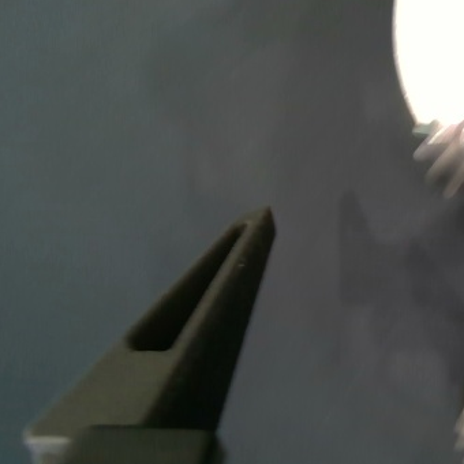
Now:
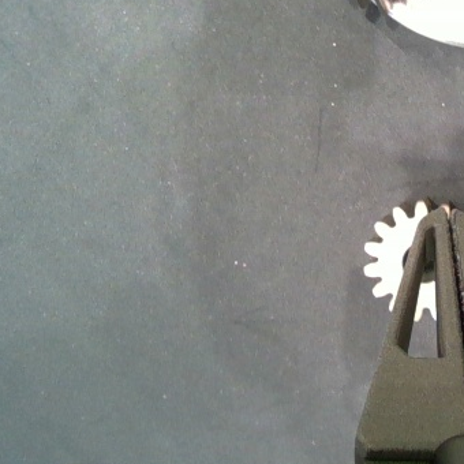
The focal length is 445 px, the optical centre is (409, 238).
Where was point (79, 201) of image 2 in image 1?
hidden
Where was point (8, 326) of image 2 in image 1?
hidden
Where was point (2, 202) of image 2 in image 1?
hidden
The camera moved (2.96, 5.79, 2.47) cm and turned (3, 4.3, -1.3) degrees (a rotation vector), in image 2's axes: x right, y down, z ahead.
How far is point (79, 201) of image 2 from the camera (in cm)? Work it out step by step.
In image 1: hidden, so can't triangulate
Depth ≈ 18.4 cm
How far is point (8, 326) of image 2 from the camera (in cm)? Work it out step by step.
In image 1: hidden, so can't triangulate
Depth ≈ 19.8 cm
